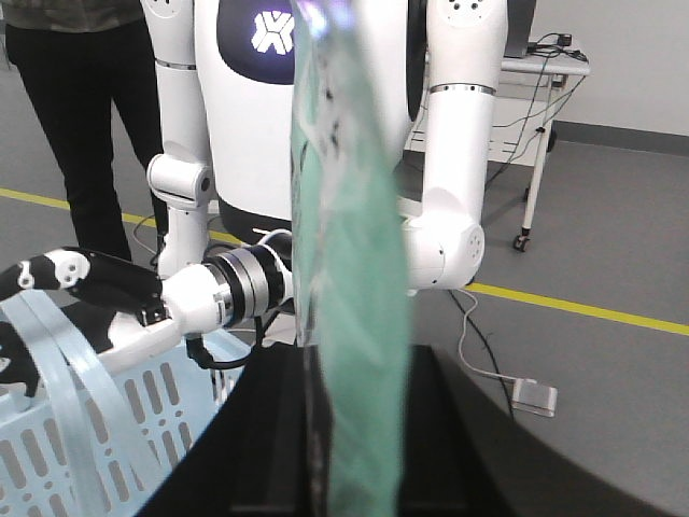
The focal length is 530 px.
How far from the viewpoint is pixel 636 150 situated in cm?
332.6

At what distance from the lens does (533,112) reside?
2.311 metres

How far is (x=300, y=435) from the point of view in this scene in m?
0.086

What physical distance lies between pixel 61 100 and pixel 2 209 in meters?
1.309

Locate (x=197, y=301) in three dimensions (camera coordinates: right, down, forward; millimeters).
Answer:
(-127, 52, 461)

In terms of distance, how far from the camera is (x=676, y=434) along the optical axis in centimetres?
148.1

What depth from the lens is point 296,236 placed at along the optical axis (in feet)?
0.385

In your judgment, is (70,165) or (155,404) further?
(70,165)

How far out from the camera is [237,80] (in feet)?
2.159

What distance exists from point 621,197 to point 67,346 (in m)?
2.911

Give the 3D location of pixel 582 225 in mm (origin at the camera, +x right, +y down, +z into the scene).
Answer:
(1123, -76, 2499)

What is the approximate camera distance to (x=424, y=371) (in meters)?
0.104

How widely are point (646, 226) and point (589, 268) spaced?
55.0 cm

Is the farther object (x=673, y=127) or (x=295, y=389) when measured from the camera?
(x=673, y=127)

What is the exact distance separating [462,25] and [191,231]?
0.571 metres

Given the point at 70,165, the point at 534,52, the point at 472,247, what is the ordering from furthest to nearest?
the point at 534,52, the point at 70,165, the point at 472,247

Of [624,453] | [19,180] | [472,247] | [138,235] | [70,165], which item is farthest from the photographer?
[19,180]

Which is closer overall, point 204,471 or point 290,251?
point 204,471

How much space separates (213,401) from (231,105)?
365 millimetres

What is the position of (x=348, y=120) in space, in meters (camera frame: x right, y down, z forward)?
(0.001, -0.018, 0.079)

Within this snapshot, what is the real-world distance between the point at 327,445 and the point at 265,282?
0.421 meters

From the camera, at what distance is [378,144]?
7.4cm

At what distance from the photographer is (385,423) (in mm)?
85
